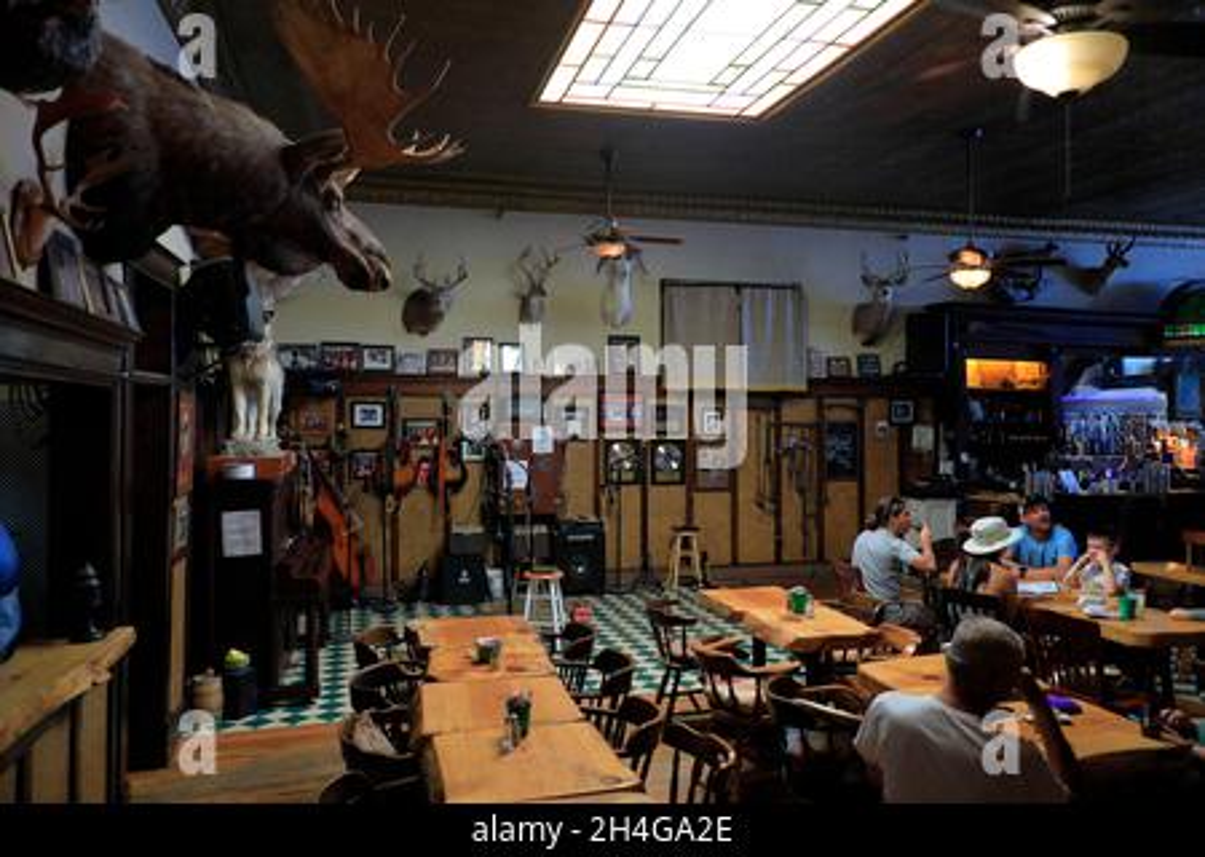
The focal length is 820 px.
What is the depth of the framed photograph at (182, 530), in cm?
506.6
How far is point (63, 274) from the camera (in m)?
2.830
